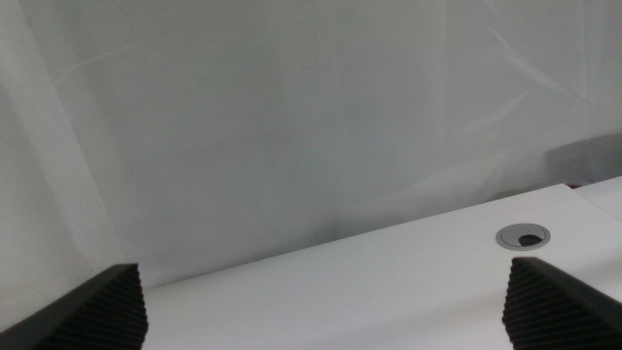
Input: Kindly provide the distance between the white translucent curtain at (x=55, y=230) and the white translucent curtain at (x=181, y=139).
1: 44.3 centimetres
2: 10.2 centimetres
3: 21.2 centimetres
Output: 3
